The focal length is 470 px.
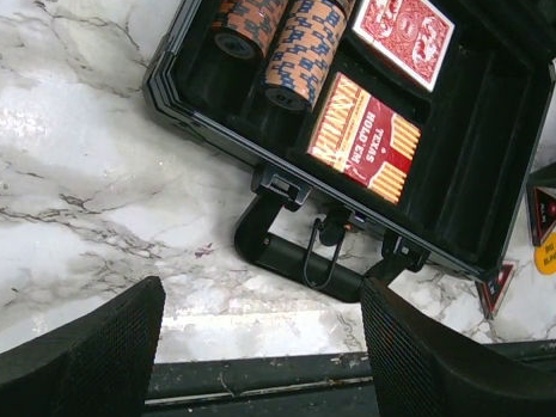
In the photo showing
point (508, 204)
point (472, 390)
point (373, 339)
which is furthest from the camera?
point (508, 204)

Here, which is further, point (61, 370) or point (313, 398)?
point (313, 398)

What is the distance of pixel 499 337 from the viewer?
480 mm

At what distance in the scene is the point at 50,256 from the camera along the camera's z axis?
0.28 metres

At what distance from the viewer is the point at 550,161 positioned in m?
0.52

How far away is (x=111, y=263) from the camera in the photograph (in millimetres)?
291

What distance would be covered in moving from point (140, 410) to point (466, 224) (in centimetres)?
36.2

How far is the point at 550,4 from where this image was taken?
0.41m

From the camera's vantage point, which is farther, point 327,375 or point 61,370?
point 327,375

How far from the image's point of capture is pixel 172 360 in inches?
12.23

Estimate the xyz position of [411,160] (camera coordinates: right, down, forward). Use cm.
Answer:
(10.7, -3.8, 37.4)

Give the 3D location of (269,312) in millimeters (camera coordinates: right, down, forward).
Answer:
(-6, 77, 346)

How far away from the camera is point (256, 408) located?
1.128 ft

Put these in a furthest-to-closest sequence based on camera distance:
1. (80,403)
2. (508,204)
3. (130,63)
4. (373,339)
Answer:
(508,204)
(130,63)
(373,339)
(80,403)

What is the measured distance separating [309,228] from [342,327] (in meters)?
0.09

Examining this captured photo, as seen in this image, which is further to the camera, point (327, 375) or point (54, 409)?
point (327, 375)

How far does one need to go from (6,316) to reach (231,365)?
14.9cm

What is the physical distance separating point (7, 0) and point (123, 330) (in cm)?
23.8

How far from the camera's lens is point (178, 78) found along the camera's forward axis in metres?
0.27

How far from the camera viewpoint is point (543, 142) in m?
0.51

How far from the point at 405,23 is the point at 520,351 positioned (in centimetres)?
36.7

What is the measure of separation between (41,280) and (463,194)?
34.7cm

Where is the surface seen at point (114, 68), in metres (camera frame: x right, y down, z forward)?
(-0.100, -0.086, 0.291)
